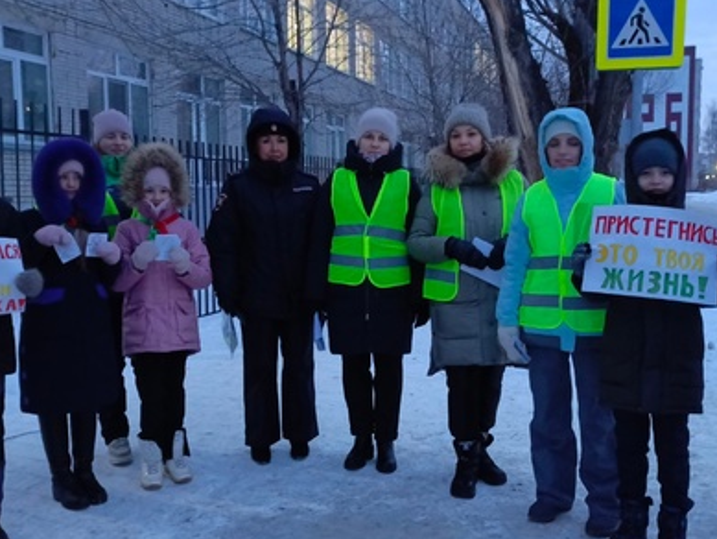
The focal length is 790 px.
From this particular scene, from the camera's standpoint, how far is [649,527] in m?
3.63

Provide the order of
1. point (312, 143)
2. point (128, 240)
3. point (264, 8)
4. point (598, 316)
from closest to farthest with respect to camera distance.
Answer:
point (598, 316)
point (128, 240)
point (264, 8)
point (312, 143)

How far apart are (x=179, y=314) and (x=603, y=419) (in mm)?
2176

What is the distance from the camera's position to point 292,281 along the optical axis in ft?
14.4

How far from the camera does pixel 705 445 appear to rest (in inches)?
187

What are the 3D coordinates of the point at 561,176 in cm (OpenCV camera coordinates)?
(92, -42, 355)

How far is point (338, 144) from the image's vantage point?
24.0m

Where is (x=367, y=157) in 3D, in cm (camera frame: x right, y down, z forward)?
(5, -60, 426)

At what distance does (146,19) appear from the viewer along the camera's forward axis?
1213cm

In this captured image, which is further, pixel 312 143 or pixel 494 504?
pixel 312 143

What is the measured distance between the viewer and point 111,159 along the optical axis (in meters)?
4.75

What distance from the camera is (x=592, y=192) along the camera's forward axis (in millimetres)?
3536

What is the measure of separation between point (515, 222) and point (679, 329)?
2.85ft

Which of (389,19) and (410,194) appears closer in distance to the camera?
(410,194)

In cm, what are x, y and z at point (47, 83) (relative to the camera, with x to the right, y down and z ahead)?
(-521, -310, 1336)

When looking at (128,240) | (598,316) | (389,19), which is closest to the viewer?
(598,316)

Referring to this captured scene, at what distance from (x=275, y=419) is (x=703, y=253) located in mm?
2590

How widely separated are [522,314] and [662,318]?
64cm

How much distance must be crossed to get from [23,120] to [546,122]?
1110cm

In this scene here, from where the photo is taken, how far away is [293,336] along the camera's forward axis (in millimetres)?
4512

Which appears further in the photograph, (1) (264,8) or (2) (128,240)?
(1) (264,8)

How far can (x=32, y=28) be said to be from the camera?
13.0 meters

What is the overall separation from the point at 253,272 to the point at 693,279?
2.31 meters
